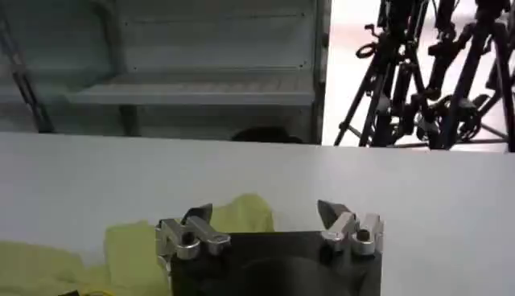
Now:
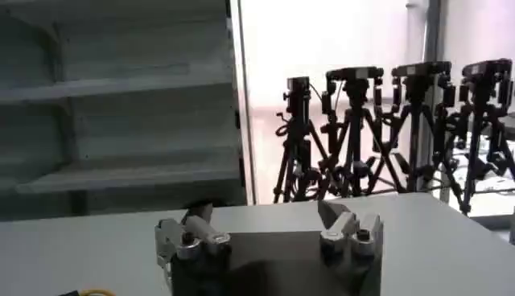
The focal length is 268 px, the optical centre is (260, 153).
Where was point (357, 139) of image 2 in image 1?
[473, 68]
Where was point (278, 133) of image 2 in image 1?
[360, 54]
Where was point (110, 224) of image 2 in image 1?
[167, 151]
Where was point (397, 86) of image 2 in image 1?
out of view
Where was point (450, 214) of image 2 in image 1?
out of view
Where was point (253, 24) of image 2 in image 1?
out of view
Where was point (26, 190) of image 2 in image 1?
[77, 100]
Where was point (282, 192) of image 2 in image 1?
[350, 129]
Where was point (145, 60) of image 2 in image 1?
out of view
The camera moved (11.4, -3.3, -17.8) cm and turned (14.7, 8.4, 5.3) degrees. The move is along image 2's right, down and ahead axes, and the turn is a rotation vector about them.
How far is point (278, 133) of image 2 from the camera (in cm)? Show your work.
Same point in image 1: (360, 54)
Lens distortion: small
With the camera's turn undone = (360, 54) rotated by (-14.7, -8.4, -5.3) degrees = (307, 123)
Parallax in x = 307 - 278 = 29 px
Pixels from centre = 307 - 260 = 47 px
Depth = (focal length * move right - pixels from centre * move ahead) / parallax = (268 * 11.4 - 47 * (-17.8)) / 29 = (3055.2 - (-836.6)) / 29 = 3891.8 / 29 = 134.2 cm
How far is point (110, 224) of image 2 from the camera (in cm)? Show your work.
Same point in image 1: (167, 151)
Lens distortion: small
With the camera's turn undone = (167, 151) rotated by (-14.7, -8.4, -5.3) degrees = (119, 235)
Parallax in y = 235 - 224 = 11 px
Pixels from centre = 235 - 153 = 82 px
Depth = (focal length * move down - pixels from centre * move ahead) / parallax = (268 * (-3.3) - 82 * (-17.8)) / 11 = (-884.4 - (-1459.6)) / 11 = 575.2 / 11 = 52.3 cm
